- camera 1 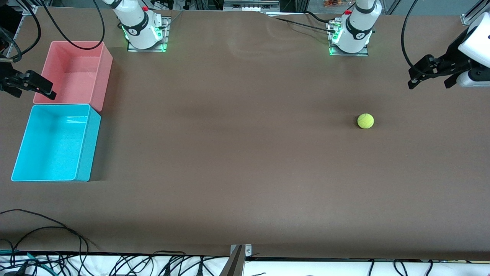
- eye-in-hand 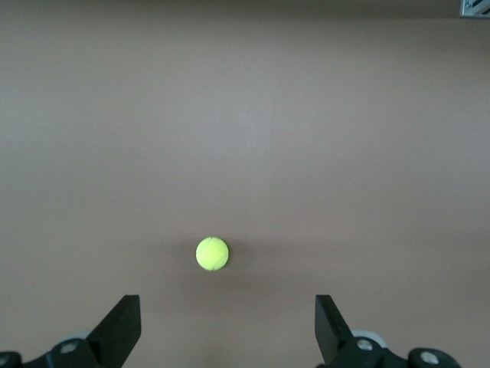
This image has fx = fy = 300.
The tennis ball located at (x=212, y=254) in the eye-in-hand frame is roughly 6.8cm across.
